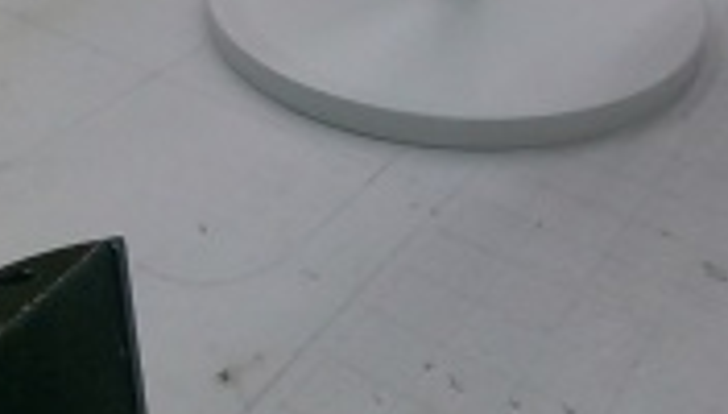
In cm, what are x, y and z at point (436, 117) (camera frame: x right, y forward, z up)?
(2.6, 30.7, 3.0)

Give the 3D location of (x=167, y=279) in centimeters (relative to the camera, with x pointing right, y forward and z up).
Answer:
(-5.4, 26.1, -2.1)

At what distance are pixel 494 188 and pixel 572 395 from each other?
3.44 inches

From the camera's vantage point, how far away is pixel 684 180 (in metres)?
0.299

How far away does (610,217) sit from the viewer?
0.283m

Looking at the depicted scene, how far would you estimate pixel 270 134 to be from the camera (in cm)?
31.6

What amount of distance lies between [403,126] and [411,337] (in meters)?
0.092

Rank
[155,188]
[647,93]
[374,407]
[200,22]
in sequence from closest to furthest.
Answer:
[374,407], [155,188], [647,93], [200,22]

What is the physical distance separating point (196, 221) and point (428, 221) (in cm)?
7.1

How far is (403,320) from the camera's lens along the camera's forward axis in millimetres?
248

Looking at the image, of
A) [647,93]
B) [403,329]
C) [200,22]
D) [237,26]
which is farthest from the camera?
[200,22]

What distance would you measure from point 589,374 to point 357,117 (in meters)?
0.127

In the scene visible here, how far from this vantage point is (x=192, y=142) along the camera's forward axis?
0.313 meters

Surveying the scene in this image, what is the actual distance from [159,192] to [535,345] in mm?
129

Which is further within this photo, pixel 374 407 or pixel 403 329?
pixel 403 329

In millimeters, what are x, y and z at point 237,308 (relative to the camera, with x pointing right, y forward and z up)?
(-34, 252, -28)

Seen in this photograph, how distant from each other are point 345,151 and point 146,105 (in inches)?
2.96

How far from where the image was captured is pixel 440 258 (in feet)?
0.879

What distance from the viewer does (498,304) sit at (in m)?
0.253

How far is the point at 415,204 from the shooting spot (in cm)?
28.8

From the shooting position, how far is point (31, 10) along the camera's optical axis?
0.382 m

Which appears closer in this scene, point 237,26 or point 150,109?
point 150,109

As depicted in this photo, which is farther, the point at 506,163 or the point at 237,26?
the point at 237,26
